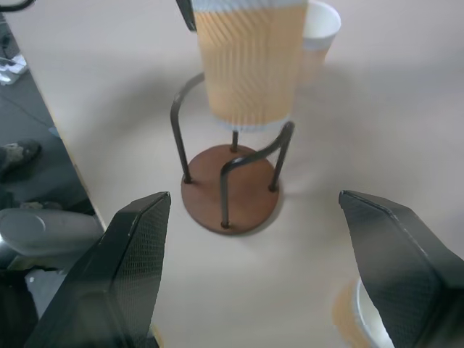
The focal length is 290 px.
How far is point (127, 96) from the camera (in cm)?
37.4
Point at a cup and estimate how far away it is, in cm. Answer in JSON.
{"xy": [250, 39], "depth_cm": 14.5}
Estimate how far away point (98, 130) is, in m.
0.35
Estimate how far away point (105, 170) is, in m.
0.33
